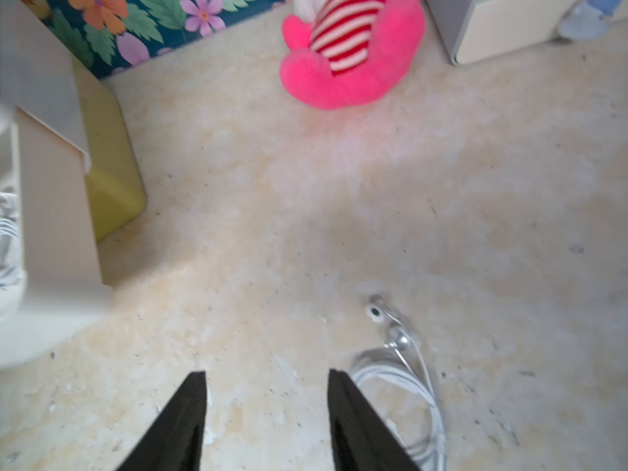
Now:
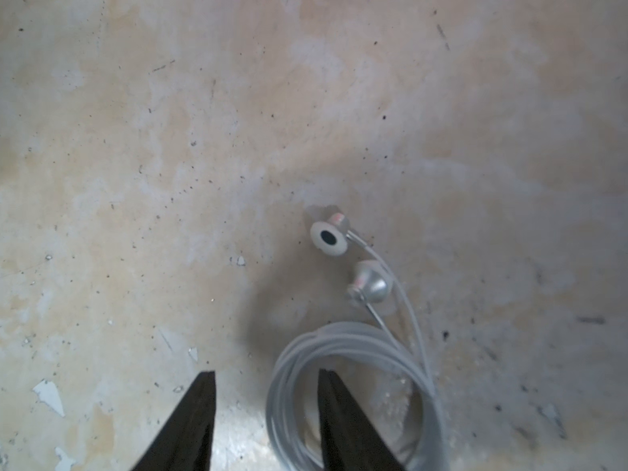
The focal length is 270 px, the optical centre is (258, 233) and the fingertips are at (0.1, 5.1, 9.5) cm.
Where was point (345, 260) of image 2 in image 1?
[384, 325]
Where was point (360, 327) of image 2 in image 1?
[393, 364]
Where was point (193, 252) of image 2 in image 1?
[296, 313]
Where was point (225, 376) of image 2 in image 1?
[313, 388]
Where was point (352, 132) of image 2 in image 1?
[387, 256]
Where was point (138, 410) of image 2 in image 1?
[258, 405]
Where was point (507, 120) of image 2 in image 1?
[471, 259]
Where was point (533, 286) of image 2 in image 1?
[492, 351]
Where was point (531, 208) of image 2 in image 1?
[488, 306]
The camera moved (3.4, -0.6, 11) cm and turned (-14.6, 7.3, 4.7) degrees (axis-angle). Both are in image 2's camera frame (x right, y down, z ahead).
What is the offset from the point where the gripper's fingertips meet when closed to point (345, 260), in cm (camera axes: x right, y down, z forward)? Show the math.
Match in image 1: (384, 325)
Lens distortion: small, but non-square pixels can throw off triangulation
Depth: about 10.9 cm
Right of the camera = (x - centre x) * depth / focal length = (345 - 258) * 10.9 / 270 = 3.5 cm
Down from the camera = (y - centre y) * depth / focal length = (260 - 233) * 10.9 / 270 = 1.1 cm
From the fingertips = (right, down, depth) - fingertips = (3.5, 1.1, 10.9) - (0.1, 5.1, 9.5) = (3.4, -4.0, 1.4) cm
Between the fingers? no
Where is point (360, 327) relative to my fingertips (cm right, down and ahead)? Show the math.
Match in image 1: (393, 364)
Lens distortion: small, but non-square pixels can throw off triangulation
Depth: about 10.6 cm
Right of the camera: about 4.0 cm
Down from the camera: about 3.5 cm
From the fingertips = (right, down, depth) - fingertips = (4.0, 3.5, 10.6) - (0.1, 5.1, 9.5) = (3.9, -1.6, 1.1) cm
Between the fingers? no
